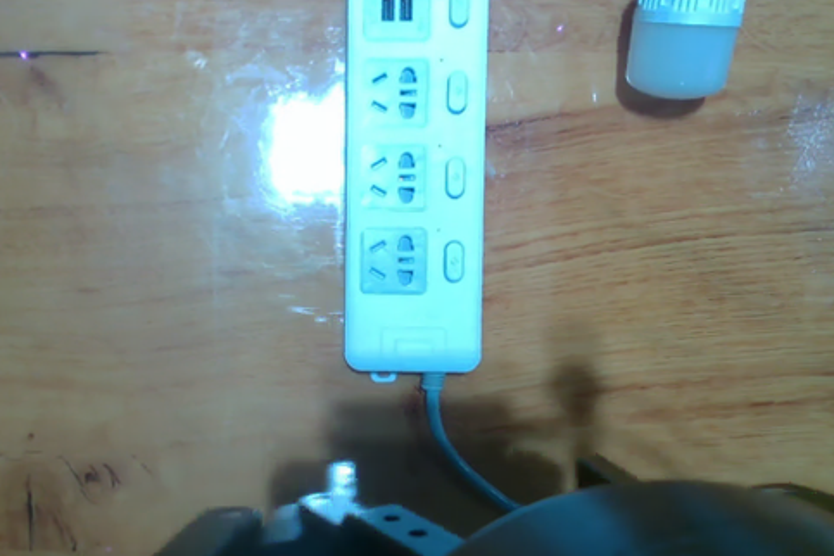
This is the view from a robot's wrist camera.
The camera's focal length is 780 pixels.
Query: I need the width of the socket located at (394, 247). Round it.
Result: 0.03 meters
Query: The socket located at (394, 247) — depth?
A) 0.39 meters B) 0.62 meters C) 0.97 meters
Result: A
